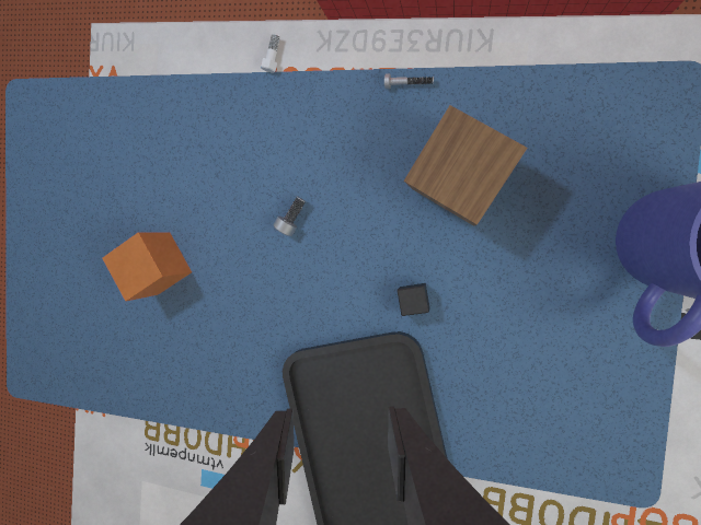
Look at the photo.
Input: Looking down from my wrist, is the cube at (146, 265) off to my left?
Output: Yes.
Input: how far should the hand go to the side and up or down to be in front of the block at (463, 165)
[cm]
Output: 8.5 cm to the right, 6.1 cm up.
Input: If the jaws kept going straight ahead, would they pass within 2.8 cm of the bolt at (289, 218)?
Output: No.
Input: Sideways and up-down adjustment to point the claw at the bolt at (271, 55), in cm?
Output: 5.7 cm to the left, 15.2 cm up.
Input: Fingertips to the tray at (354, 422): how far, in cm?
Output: 29.7 cm.
